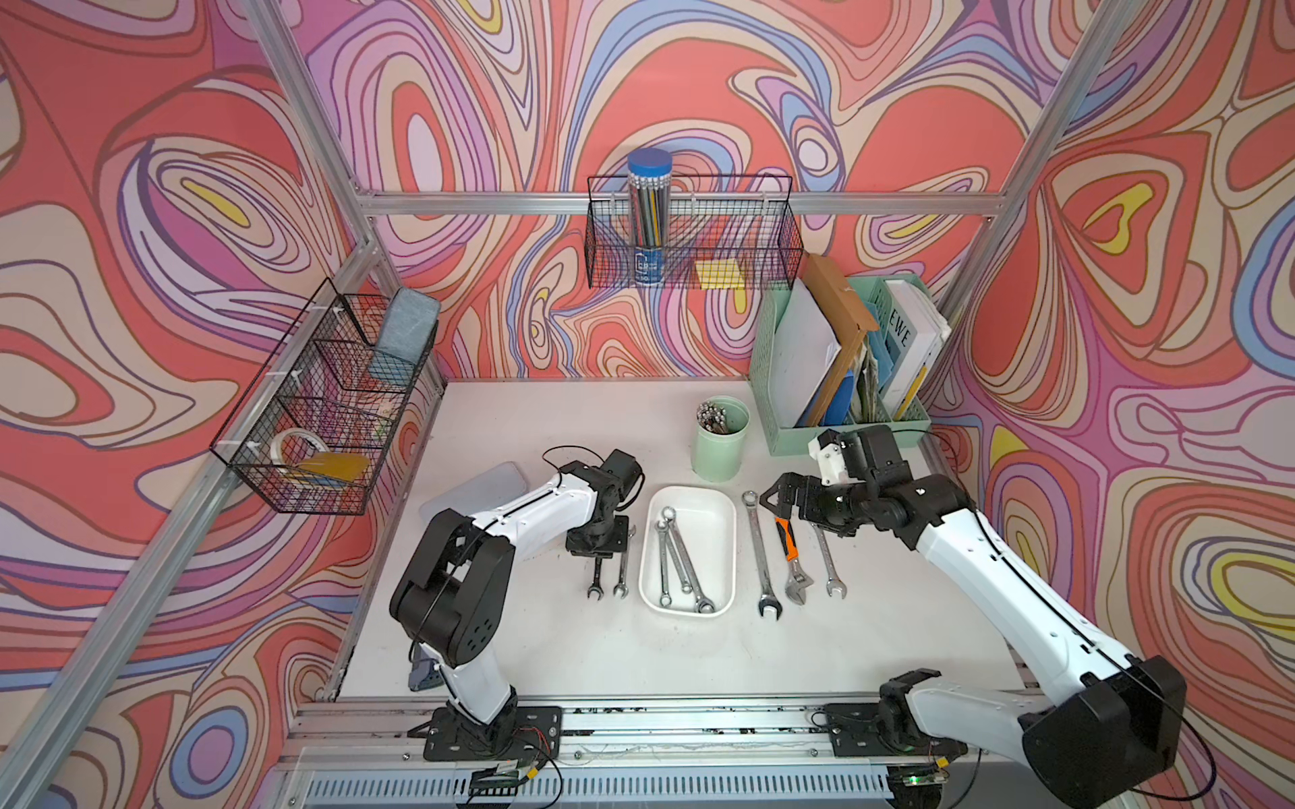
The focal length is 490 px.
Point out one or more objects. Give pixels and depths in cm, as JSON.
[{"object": "large silver combination wrench", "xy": [768, 601], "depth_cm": 87.5}, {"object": "grey sponge block", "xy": [410, 321], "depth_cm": 82.3}, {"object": "yellow pad in basket", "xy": [344, 466], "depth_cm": 68.5}, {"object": "green cup", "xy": [717, 455], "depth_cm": 98.4}, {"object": "yellow sticky notes", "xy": [728, 274], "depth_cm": 93.1}, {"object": "white paper folder", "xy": [807, 332], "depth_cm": 97.4}]
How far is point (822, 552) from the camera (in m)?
0.940
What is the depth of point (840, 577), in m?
0.909
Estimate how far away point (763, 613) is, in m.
0.863
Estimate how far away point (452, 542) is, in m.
0.519
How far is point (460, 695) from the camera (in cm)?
57.8
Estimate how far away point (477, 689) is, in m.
0.583
